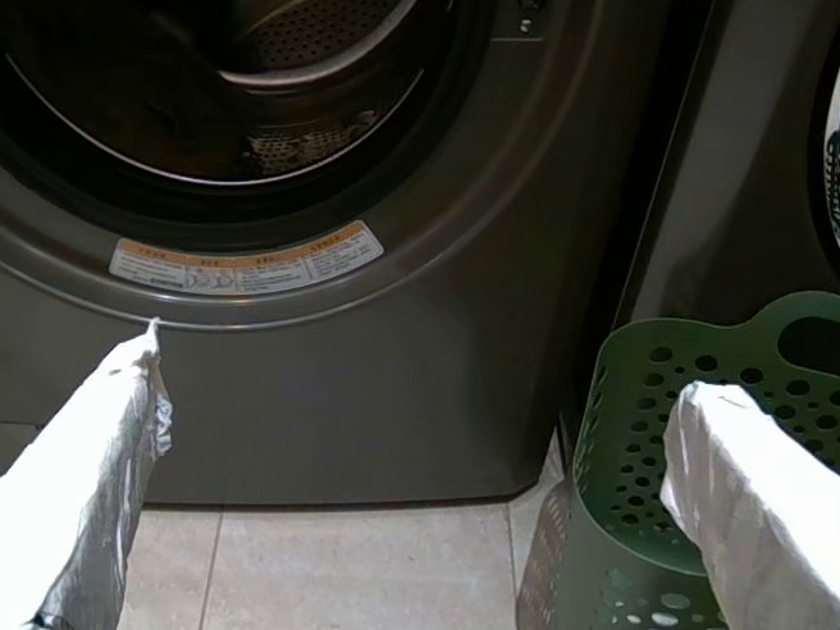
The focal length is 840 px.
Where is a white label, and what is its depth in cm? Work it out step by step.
Position in the image: (265, 273)
Edges: (112, 273), (384, 251)
Apparent size = sqrt((384 - 112)**2 + (273 - 251)**2) = 273 px
Actual size ~ 24.6 cm
Depth = focal length * actual size / apparent size = 840 * 24.6 / 273 = 75.7 cm
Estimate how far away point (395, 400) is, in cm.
84.7
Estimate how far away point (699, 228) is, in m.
0.69
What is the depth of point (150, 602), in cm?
91.7
